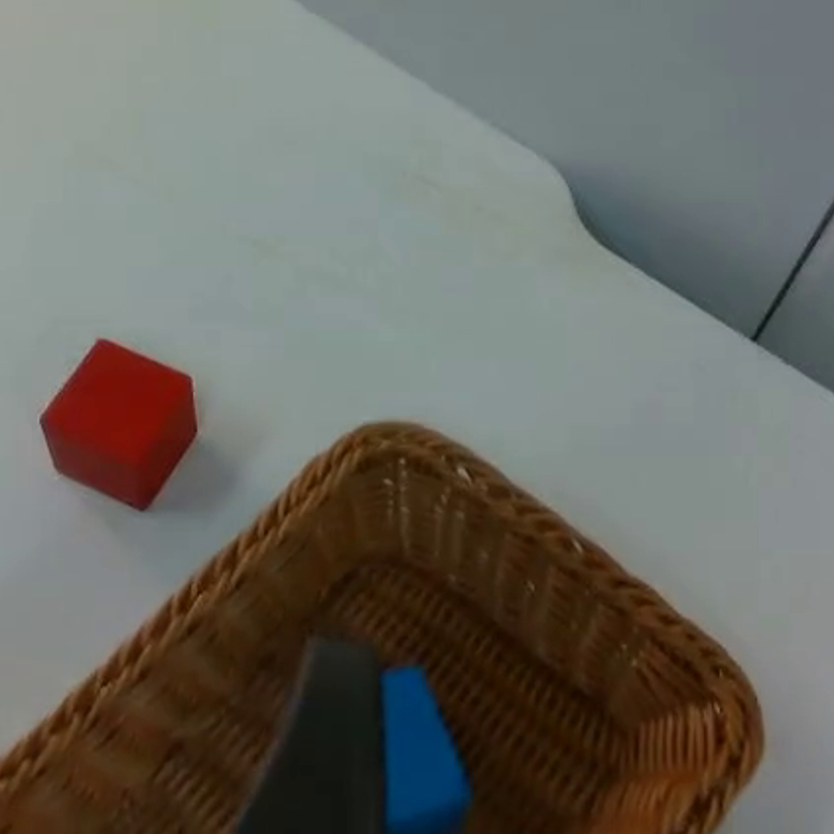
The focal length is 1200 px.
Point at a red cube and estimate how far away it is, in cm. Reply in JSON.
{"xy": [119, 424], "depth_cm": 51.1}
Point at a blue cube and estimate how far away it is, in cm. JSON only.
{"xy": [426, 785], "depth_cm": 41.3}
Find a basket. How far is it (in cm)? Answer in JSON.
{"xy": [596, 714], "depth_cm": 48.3}
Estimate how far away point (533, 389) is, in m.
0.581
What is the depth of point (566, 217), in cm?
63.9
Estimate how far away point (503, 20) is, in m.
0.619
